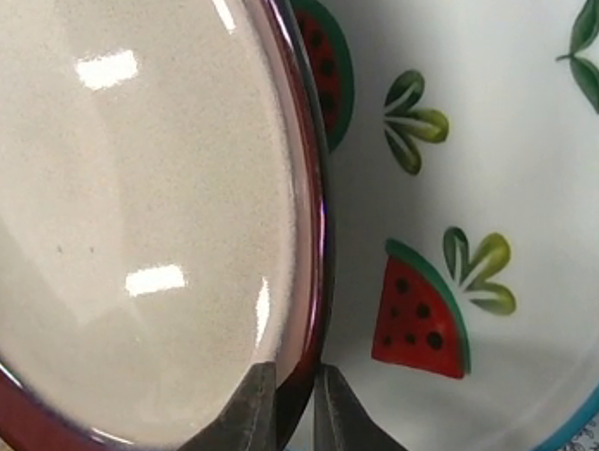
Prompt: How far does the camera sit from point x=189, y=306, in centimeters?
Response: I'd estimate 17.7 centimeters.

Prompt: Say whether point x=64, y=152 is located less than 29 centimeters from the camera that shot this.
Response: yep

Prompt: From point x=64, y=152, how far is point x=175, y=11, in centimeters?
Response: It comes to 6.2 centimeters.

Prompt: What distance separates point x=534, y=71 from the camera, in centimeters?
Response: Depth: 12.3 centimeters.

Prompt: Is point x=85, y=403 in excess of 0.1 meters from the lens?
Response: yep

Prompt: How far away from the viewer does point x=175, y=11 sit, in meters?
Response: Approximately 0.151 meters.

